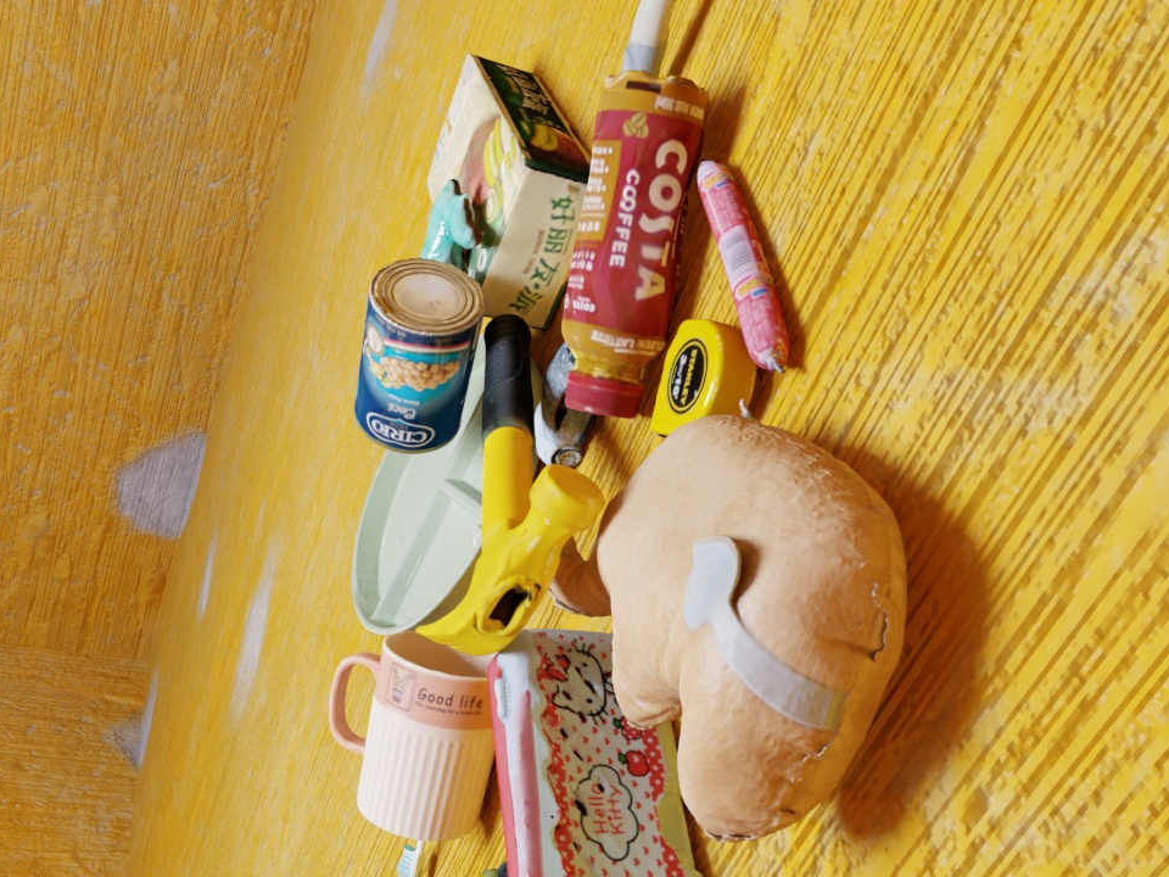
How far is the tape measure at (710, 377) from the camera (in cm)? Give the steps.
Opposite edges: (690, 319), (690, 422)
Real span ~ 4.8 cm
Apparent span = 422 - 319 = 103 px
Focal length ~ 1120 px
Distance from the camera = focal length * real span / apparent span = 1120 * 4.8 / 103 = 52.2 cm
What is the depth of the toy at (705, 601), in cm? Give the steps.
Opposite edges: (649, 453), (856, 755)
Real span ~ 14.8 cm
Apparent span = sqrt((856 - 649)**2 + (755 - 453)**2) = 366 px
Distance from the camera = focal length * real span / apparent span = 1120 * 14.8 / 366 = 45.3 cm
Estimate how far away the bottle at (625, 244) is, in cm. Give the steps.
Opposite edges: (657, 77), (598, 415)
Real span ~ 18.1 cm
Apparent span = sqrt((657 - 598)**2 + (415 - 77)**2) = 343 px
Distance from the camera = focal length * real span / apparent span = 1120 * 18.1 / 343 = 59.1 cm
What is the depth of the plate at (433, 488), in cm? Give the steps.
Opposite edges: (479, 339), (375, 633)
Real span ~ 22.0 cm
Apparent span = sqrt((479 - 375)**2 + (633 - 339)**2) = 312 px
Distance from the camera = focal length * real span / apparent span = 1120 * 22.0 / 312 = 79.0 cm
